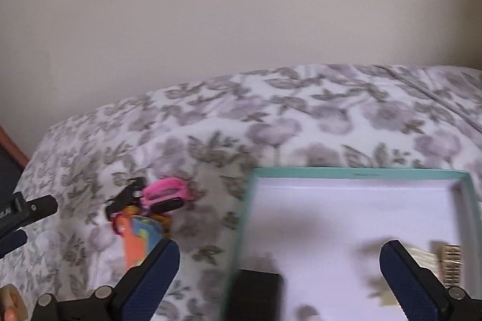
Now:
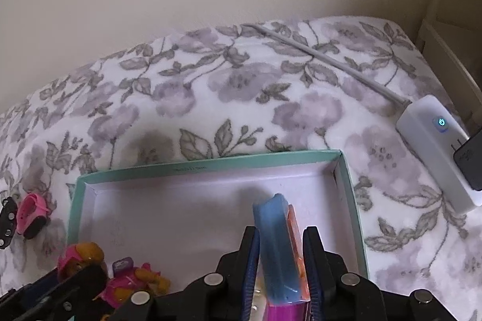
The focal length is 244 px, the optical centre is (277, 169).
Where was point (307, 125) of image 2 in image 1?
[438, 154]
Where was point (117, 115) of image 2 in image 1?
[277, 125]
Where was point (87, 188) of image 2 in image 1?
[259, 183]
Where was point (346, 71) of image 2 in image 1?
[459, 114]
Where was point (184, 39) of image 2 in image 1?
[328, 71]
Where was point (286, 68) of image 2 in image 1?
[417, 108]
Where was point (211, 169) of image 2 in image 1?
[382, 177]
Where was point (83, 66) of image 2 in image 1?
[220, 76]
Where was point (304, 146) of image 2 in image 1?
[438, 169]
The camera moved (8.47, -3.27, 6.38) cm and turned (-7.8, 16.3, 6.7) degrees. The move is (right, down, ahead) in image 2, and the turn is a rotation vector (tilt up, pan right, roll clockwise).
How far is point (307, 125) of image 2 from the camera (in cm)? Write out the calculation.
In image 1: (438, 154)
Lens distortion: too large to triangulate
Estimated depth: about 21.8 cm
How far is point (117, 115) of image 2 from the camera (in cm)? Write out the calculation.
In image 1: (277, 125)
Lens distortion: too large to triangulate
Estimated depth: about 22.9 cm
